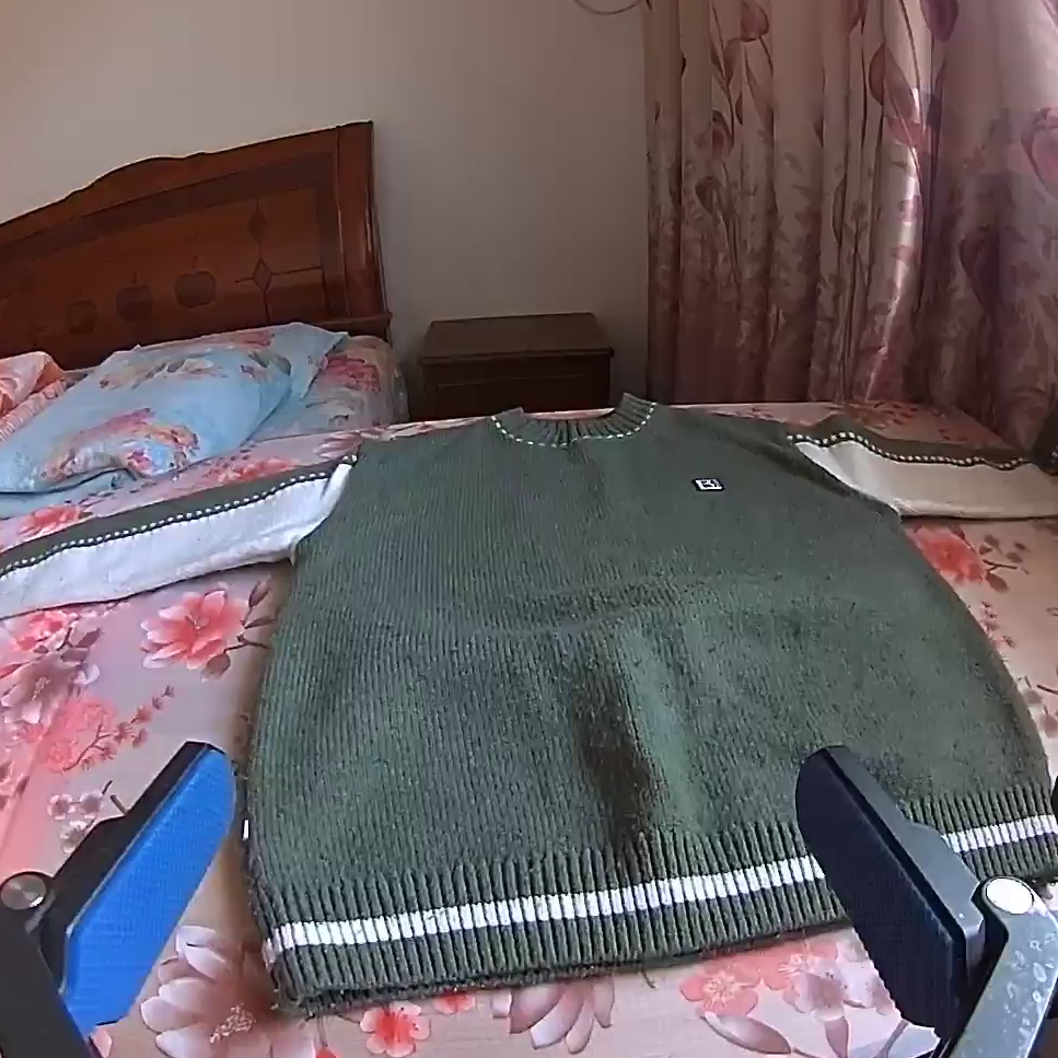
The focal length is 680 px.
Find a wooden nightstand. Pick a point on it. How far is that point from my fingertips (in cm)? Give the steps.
Where the fingertips would meet: pixel (512, 724), depth ≈ 13.1 cm
Wooden nightstand: pixel (498, 361), depth ≈ 157.4 cm
Ahead = object depth - fingertip depth = 157.4 - 13.1 = 144.3 cm
Right of the fingertips ≈ -3.7 cm
Down from the fingertips ≈ -48.2 cm
Distance = √(ahead² + right² + down²) = √(144.3² + (-3.7)² + (-48.2)²) = 152.2 cm
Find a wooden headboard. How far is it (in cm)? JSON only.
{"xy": [170, 248], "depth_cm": 158.8}
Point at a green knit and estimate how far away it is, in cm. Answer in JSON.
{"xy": [565, 653], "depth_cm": 32.8}
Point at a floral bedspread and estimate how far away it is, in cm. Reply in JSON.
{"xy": [18, 732], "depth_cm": 32.2}
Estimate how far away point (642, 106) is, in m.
1.507
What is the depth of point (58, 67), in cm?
131.3
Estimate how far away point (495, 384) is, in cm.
159.7
